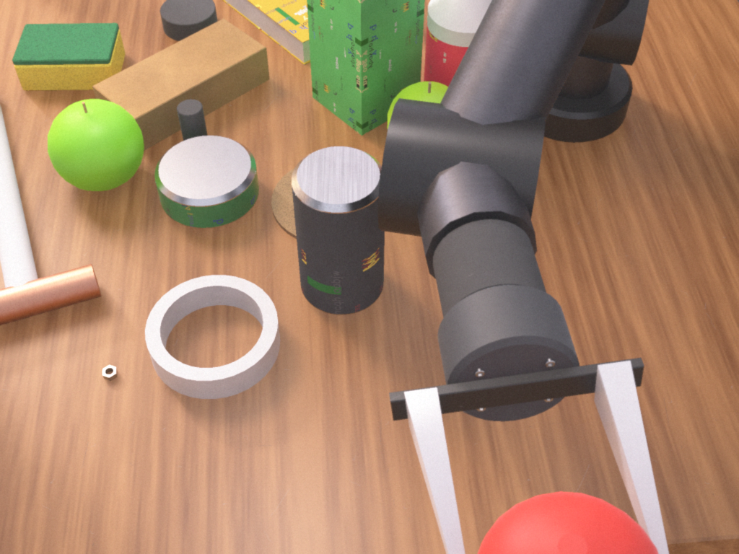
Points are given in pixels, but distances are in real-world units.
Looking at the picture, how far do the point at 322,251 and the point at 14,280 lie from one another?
245 millimetres

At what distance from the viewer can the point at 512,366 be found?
0.445 metres

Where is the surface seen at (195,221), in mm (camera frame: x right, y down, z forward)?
(-144, -46, 768)

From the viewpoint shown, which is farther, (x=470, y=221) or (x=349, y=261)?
(x=349, y=261)

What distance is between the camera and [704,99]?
887mm

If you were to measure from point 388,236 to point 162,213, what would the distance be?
0.194 metres

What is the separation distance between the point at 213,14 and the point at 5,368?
436 mm

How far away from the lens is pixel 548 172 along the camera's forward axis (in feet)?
2.701

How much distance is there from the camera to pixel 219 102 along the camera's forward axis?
87.3cm

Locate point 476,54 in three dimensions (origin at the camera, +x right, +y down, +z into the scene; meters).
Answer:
(0.064, -0.133, 0.554)

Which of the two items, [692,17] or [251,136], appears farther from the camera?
[692,17]

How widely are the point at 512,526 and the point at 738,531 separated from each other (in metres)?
0.312

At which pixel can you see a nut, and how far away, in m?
(110,369), 0.685 m

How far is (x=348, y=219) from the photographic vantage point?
63.5cm

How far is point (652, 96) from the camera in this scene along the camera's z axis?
35.06 inches

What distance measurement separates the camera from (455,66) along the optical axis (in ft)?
2.677

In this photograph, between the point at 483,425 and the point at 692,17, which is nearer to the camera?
the point at 483,425

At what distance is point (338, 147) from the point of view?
26.14 inches
